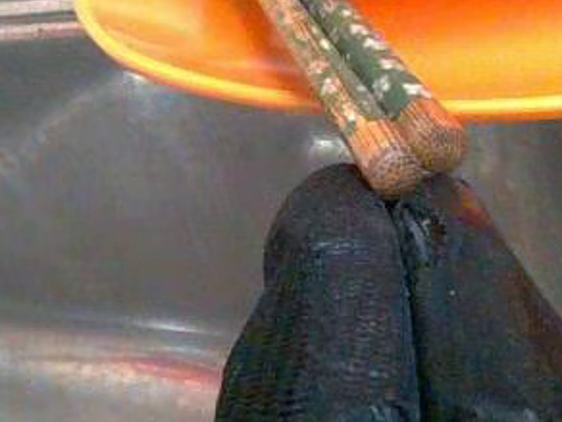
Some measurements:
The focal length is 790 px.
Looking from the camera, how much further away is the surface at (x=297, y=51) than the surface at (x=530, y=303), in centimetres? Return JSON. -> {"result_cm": 4.8}
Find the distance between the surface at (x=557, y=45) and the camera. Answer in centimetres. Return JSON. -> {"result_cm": 13.8}
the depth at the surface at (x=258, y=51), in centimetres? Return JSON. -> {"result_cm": 14.8}
